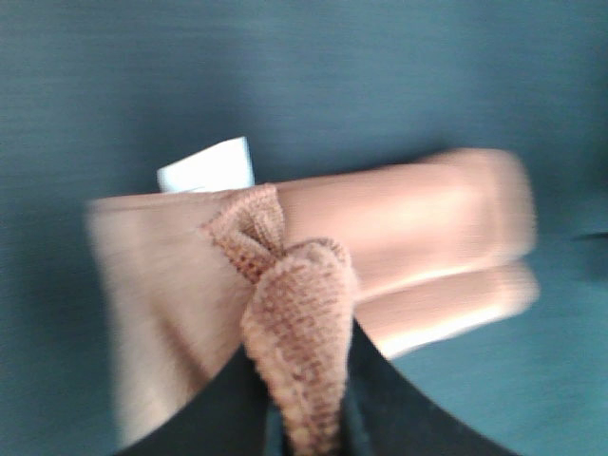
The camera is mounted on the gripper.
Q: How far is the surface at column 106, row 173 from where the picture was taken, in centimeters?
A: 20 cm
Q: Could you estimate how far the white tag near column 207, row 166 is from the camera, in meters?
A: 0.21 m
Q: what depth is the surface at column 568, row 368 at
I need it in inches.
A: 12 in
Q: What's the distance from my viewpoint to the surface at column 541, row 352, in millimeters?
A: 293 mm
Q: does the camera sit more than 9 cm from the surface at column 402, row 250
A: Yes
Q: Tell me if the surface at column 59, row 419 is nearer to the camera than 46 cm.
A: Yes
